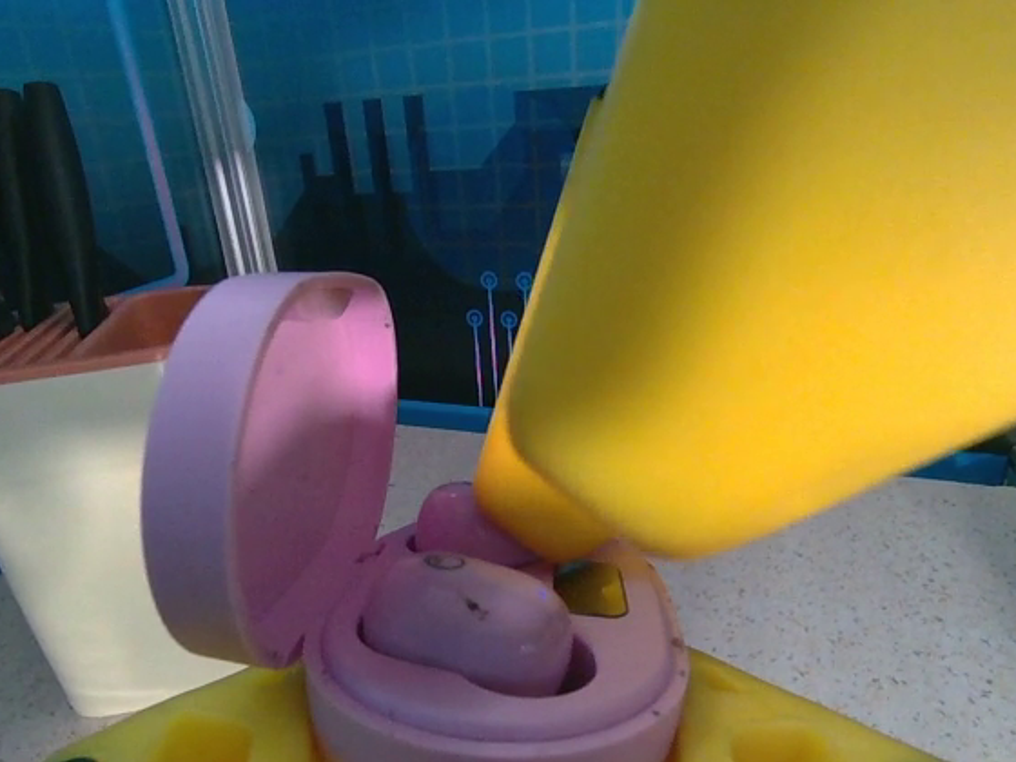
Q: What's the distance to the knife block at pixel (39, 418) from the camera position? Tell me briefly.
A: The depth is 12.0 inches.
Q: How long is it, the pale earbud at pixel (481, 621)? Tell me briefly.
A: It's about 0.8 inches long.
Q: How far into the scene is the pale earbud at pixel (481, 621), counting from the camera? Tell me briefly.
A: It's roughly 2.5 inches from the lens.
